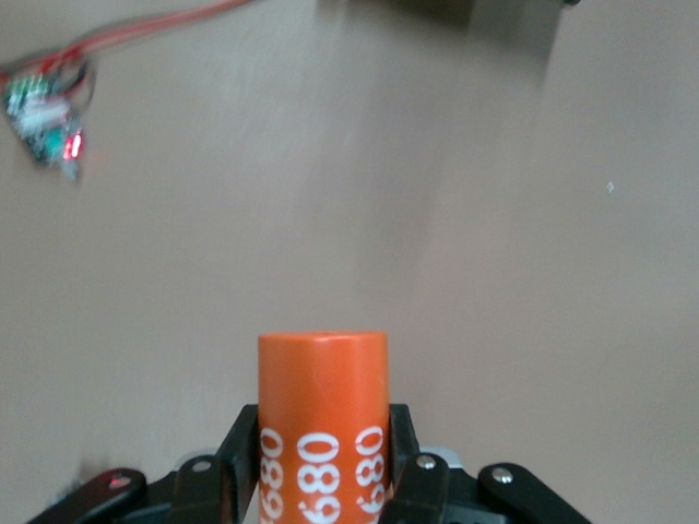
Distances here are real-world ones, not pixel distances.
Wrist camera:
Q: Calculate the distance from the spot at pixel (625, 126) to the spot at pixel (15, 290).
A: Roughly 487 millimeters.
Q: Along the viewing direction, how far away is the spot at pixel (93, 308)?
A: Roughly 302 millimeters.
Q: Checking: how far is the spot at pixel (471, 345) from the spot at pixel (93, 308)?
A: Roughly 286 millimeters.
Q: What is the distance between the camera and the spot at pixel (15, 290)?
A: Roughly 294 millimeters.
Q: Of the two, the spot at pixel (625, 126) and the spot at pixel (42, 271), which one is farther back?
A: The spot at pixel (625, 126).
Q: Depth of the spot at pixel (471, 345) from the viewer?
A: Roughly 340 millimeters.
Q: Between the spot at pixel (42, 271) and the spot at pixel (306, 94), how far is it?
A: Roughly 228 millimeters.
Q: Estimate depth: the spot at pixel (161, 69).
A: Roughly 302 millimeters.
